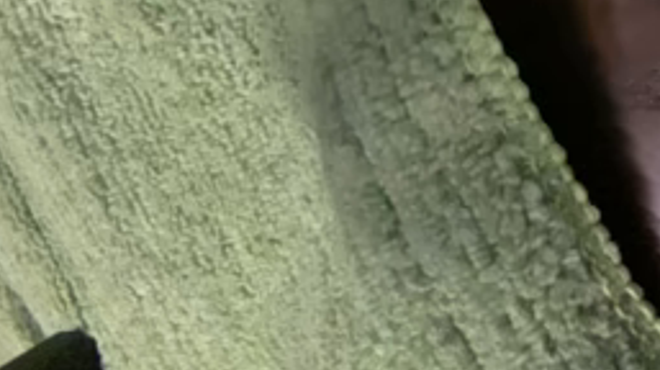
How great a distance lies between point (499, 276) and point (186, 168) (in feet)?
0.228

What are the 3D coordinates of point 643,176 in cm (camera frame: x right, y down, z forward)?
(3.5, -0.1, 9.1)

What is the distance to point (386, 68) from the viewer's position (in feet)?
0.322

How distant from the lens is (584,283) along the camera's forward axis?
90mm

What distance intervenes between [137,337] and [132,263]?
0.059 feet

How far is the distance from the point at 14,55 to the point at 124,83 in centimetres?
3.0

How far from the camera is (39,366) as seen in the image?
0.088 m

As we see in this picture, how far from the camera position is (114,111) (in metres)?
0.153

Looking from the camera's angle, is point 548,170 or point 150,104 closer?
point 548,170

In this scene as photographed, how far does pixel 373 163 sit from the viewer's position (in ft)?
0.334

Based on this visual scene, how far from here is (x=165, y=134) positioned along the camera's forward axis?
0.146 metres

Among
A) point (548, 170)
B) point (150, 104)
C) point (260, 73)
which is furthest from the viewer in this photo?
point (150, 104)

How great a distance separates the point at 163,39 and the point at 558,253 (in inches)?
2.95

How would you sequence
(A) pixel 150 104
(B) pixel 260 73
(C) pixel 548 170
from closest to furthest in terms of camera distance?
(C) pixel 548 170 → (B) pixel 260 73 → (A) pixel 150 104

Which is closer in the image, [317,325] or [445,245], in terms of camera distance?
[445,245]

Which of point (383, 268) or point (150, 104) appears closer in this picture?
point (383, 268)

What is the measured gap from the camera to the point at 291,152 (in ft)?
0.406

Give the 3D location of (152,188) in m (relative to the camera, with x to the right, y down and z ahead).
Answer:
(-0.031, 0.000, 0.155)

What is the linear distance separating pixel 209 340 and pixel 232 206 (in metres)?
0.033

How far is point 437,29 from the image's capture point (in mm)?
91

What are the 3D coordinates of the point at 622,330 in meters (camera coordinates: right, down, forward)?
(0.033, 0.016, 0.093)

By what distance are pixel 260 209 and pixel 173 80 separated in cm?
2.5

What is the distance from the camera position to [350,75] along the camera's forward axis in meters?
0.103
